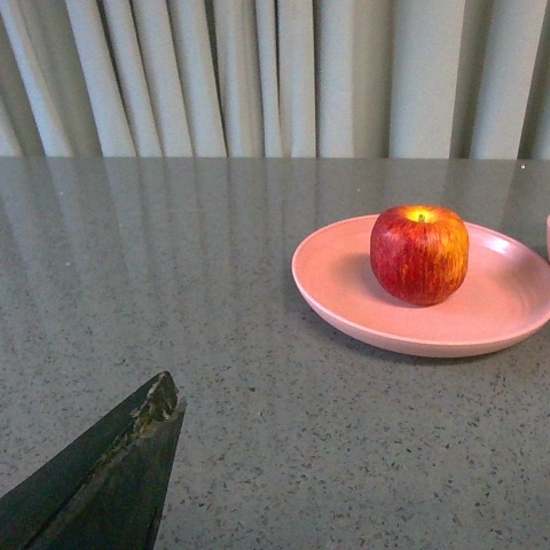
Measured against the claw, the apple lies right.
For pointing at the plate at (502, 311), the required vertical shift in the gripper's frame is down.
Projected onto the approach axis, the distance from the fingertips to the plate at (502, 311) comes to 19.2 cm.
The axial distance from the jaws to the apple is 18.7 cm.
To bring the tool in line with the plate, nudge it right.
